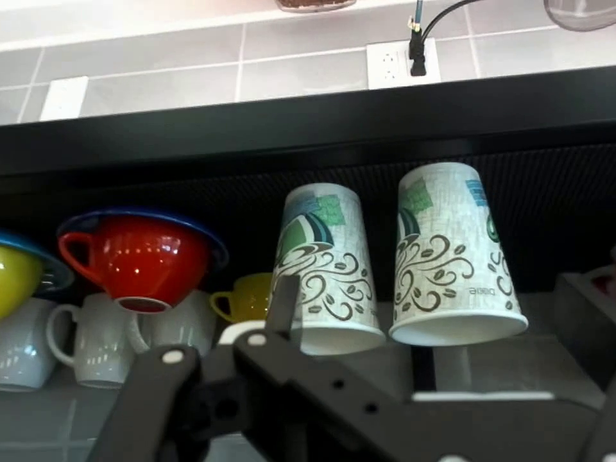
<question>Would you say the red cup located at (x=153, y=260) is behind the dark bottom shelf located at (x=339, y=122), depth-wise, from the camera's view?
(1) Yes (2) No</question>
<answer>1</answer>
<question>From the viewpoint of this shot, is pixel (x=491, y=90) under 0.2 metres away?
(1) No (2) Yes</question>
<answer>1</answer>
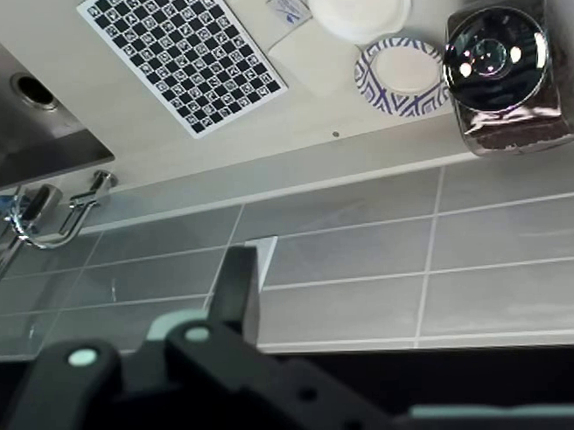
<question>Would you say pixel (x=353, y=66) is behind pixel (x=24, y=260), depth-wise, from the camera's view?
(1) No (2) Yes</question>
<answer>1</answer>
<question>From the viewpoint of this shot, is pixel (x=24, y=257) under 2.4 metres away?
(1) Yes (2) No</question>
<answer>1</answer>
